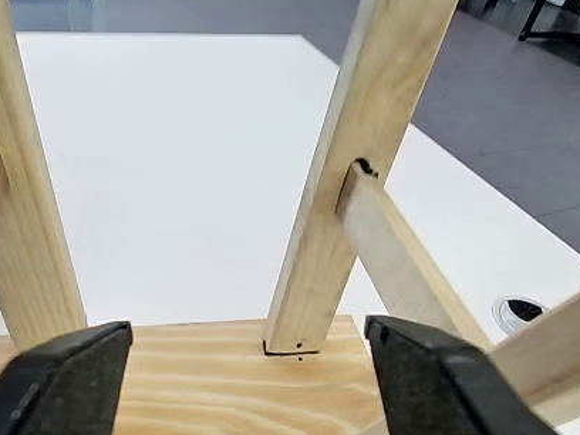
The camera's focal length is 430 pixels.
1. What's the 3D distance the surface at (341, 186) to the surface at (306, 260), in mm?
The surface at (306, 260) lies at a distance from the surface at (341, 186) of about 44 millimetres.
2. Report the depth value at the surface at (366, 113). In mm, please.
Relative to the camera, the surface at (366, 113) sits at a depth of 190 millimetres.
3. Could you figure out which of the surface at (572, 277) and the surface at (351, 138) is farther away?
Of the surface at (572, 277) and the surface at (351, 138), the camera is farther from the surface at (572, 277).
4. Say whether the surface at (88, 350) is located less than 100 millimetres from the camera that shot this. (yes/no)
yes
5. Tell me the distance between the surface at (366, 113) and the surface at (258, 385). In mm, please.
The estimated distance from the surface at (258, 385) to the surface at (366, 113) is 160 millimetres.
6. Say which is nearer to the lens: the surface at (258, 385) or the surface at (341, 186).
Between the surface at (341, 186) and the surface at (258, 385), the nearer to the camera turns out to be the surface at (341, 186).
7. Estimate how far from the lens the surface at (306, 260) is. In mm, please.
The distance between the camera and the surface at (306, 260) comes out to 224 millimetres.
